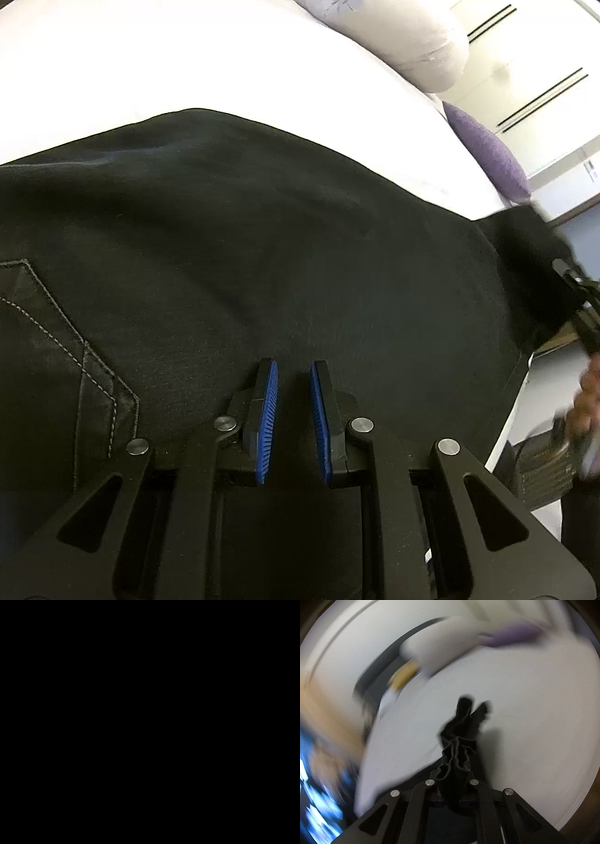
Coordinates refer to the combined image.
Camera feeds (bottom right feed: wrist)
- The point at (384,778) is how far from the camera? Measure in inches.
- 16.3 in
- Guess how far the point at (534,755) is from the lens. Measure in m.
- 0.159 m
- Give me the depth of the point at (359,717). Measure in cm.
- 167.8 cm
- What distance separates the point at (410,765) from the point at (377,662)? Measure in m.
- 1.833 m
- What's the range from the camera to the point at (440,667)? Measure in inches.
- 30.6 in
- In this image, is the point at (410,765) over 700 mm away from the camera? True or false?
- false
